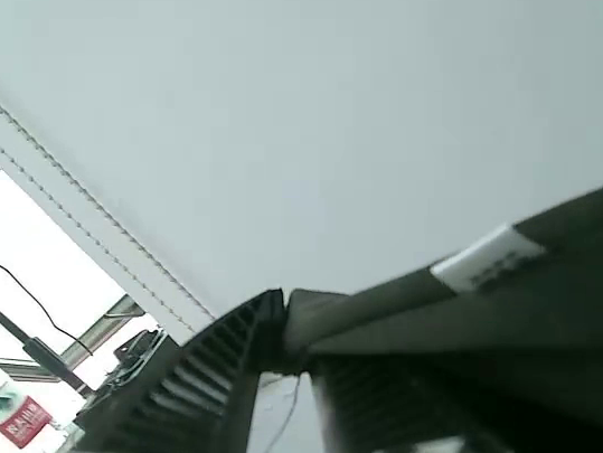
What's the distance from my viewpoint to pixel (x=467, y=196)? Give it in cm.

50.8

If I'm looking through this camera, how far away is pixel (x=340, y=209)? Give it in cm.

56.0

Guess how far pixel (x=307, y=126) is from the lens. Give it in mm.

527

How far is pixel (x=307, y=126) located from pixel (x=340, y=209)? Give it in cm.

9.9

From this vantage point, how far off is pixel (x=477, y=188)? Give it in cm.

50.0

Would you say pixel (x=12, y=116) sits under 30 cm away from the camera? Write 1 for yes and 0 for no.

0

